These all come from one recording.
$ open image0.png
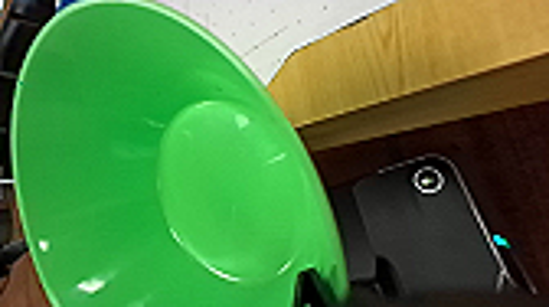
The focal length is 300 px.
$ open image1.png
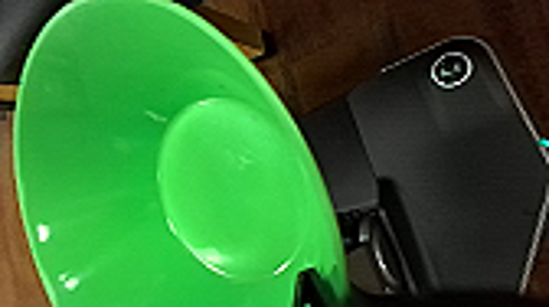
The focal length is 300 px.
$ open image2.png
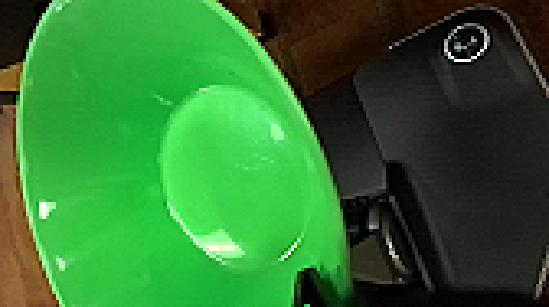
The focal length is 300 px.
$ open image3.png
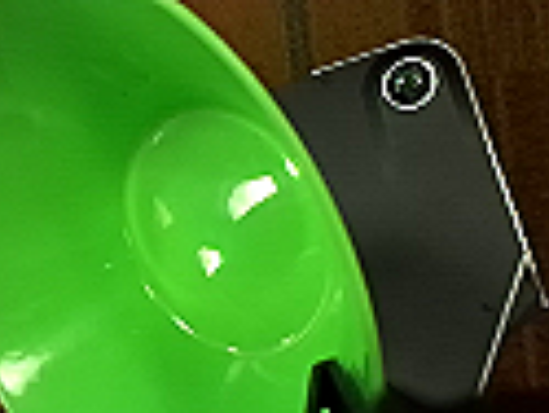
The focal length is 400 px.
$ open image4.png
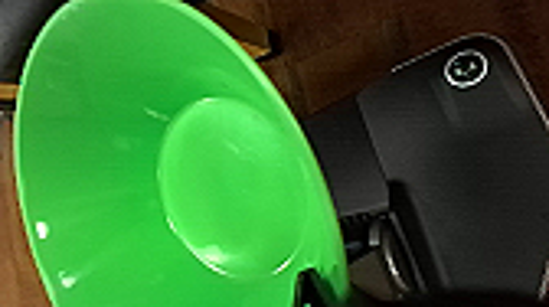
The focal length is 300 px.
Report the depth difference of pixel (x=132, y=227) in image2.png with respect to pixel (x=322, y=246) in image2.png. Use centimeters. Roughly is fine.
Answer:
6
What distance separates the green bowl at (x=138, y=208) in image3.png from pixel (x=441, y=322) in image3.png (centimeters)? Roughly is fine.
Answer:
35
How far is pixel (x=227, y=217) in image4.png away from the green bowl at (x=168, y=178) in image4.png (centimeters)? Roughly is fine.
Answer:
5
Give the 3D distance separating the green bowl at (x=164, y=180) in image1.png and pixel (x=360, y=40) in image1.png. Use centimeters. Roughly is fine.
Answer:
78
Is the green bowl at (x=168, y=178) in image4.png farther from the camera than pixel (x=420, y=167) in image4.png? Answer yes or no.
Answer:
No.
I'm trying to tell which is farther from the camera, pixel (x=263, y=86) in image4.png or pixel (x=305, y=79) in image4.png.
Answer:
pixel (x=305, y=79) in image4.png
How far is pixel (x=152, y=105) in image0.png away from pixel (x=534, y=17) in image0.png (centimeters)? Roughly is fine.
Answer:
21
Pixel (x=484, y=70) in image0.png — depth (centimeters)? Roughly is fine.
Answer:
17
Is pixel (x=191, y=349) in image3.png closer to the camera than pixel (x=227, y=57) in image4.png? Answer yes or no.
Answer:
No.
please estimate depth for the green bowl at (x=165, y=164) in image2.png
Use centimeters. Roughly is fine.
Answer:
19
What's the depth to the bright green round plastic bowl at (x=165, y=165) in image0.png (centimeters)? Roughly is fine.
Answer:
19
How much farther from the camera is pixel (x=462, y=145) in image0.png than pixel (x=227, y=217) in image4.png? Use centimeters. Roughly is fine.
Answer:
66
